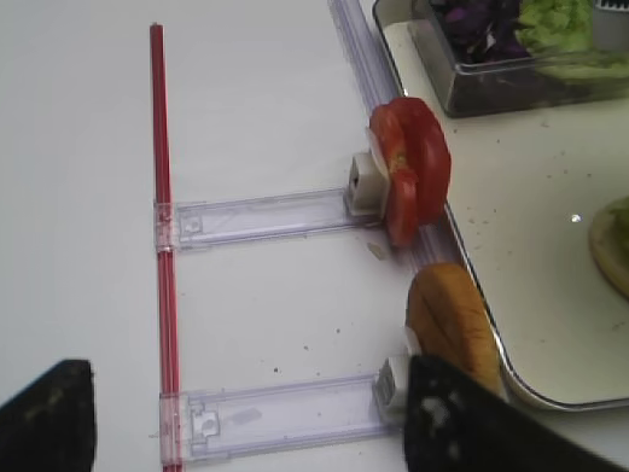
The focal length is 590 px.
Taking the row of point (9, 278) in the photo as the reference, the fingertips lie below it.
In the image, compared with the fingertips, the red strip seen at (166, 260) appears higher.
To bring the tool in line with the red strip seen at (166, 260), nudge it left.
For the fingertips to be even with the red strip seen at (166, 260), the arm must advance 0.251 m.
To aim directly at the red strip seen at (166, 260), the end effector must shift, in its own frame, down.
